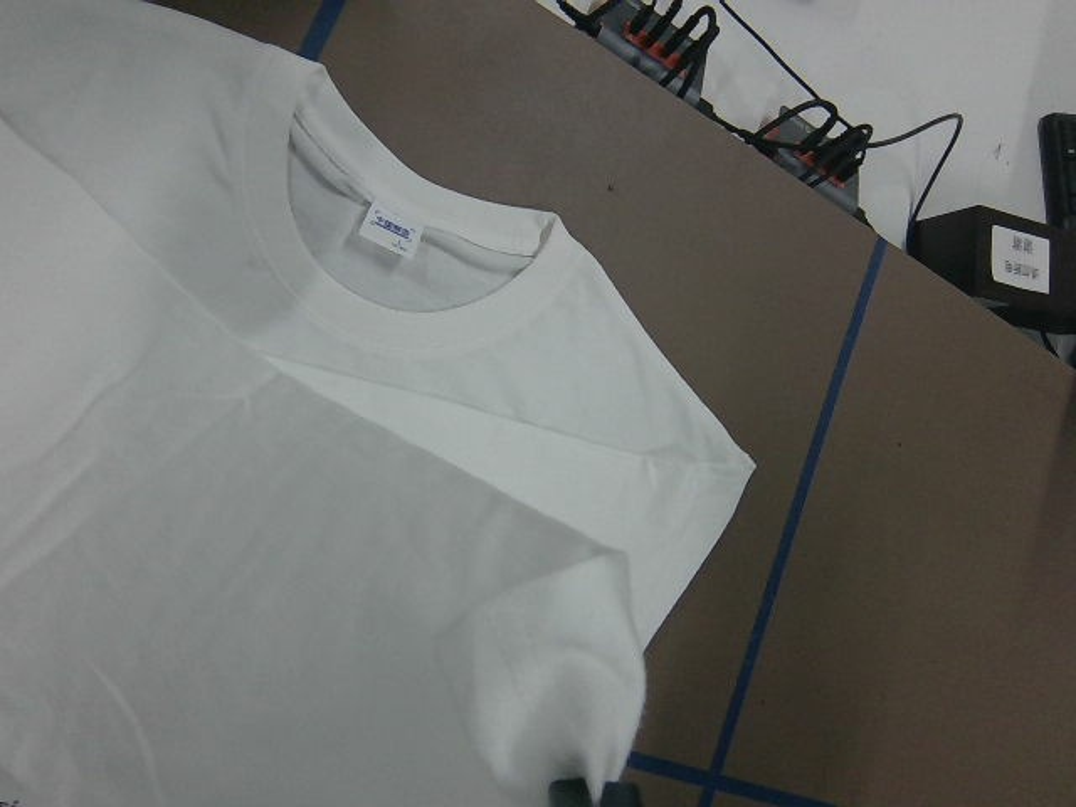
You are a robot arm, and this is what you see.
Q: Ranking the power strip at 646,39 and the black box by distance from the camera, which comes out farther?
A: black box
